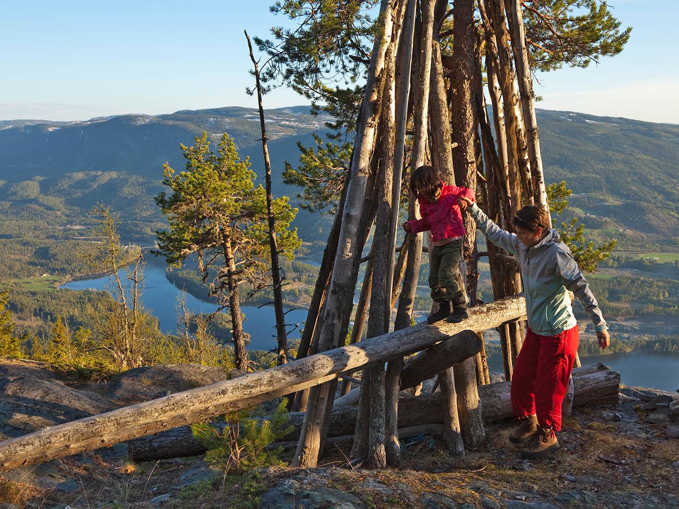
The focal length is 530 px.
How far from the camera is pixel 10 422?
527 cm

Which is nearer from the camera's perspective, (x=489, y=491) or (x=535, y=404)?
(x=489, y=491)

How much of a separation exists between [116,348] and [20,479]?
58.1 ft

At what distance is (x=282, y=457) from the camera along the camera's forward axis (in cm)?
497

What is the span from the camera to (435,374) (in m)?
4.77

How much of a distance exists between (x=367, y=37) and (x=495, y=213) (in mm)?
3041

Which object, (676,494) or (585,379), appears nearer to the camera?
(676,494)

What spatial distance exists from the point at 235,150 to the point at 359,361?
15.1 m

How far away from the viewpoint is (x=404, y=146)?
5151 mm

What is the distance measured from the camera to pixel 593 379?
5.47 meters

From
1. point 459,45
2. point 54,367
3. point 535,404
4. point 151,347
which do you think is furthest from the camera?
point 151,347

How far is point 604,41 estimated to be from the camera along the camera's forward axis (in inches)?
315

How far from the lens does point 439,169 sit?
5542 mm

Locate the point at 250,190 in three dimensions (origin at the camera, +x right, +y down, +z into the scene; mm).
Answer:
(-2919, -2121, 17505)

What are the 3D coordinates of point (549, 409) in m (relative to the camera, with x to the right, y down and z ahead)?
(1.71, 1.26, 4.19)

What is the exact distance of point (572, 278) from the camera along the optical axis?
3813 millimetres

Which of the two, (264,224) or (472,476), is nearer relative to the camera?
(472,476)

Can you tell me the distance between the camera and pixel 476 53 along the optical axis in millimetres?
6353

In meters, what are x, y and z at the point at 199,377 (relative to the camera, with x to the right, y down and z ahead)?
(-2.62, 2.31, 10.04)

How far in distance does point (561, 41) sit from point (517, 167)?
2.67 m

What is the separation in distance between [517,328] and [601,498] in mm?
3050

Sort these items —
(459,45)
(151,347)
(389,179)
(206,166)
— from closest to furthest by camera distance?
1. (389,179)
2. (459,45)
3. (206,166)
4. (151,347)

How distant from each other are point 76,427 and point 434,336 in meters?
2.82
